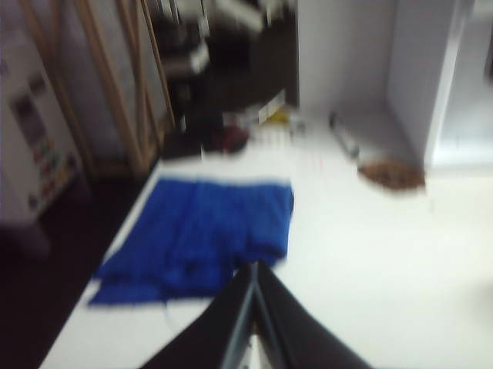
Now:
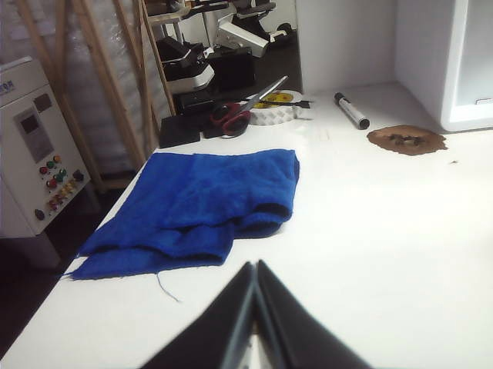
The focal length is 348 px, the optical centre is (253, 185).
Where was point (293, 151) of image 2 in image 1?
[289, 185]
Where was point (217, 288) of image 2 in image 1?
hidden
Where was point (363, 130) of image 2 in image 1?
[353, 160]
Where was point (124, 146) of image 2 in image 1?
[117, 129]
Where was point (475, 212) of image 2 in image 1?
[445, 260]
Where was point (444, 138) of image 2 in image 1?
[425, 180]
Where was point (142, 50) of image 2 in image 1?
[137, 31]
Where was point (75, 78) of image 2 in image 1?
[69, 60]
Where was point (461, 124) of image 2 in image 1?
[442, 166]
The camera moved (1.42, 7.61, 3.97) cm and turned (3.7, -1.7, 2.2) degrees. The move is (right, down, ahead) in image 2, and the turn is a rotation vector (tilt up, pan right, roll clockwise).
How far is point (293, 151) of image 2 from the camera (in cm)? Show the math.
Same point in image 1: (289, 185)
Lens distortion: small
Without the rotation = (289, 185) rotated by (-3.7, 1.7, -2.2) degrees = (300, 206)
Parallax in y = 206 - 151 = 55 px
Pixels from centre = 206 - 185 = 21 px
Depth = (focal length · move down - pixels from centre · move ahead) / parallax = (348 · 7.61 - 21 · 3.97) / 55 = (2648.28 - 83.37) / 55 = 2564.91 / 55 = 46.6 cm
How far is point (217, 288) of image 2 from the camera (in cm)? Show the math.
Same point in image 1: hidden, so can't triangulate
Depth by eye ≈ 32.3 cm
